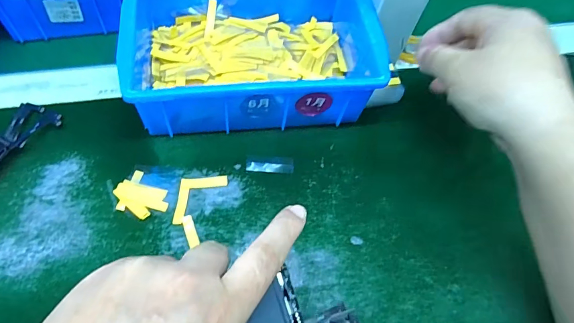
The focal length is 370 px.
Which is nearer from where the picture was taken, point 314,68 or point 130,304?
point 130,304

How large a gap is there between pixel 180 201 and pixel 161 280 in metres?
0.14

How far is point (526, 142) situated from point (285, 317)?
16.2 centimetres

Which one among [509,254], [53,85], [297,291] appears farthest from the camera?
[53,85]

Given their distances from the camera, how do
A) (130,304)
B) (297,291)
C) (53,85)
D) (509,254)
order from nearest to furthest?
(130,304), (297,291), (509,254), (53,85)

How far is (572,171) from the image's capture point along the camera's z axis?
208mm

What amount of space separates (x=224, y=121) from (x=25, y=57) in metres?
0.24

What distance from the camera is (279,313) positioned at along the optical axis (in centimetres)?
18.0

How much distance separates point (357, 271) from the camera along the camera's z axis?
10.70 inches

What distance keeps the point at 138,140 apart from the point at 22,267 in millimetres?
126

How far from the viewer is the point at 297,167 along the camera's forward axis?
0.31m

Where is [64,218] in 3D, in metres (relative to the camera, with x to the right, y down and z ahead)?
(-0.167, 0.043, 0.263)

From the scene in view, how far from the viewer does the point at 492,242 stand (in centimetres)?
29.5

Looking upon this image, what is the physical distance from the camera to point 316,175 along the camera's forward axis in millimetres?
308

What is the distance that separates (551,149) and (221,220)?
8.07 inches

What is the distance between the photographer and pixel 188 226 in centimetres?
26.9

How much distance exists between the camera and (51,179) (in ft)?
0.91

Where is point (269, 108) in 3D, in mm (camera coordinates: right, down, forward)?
(-15, -42, 297)

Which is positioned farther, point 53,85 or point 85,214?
point 53,85

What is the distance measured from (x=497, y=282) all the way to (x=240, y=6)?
0.31m

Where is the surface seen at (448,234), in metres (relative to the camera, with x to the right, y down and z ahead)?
(0.120, 0.055, 0.295)

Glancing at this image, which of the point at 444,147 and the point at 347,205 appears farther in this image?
the point at 444,147

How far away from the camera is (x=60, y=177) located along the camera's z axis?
279 millimetres
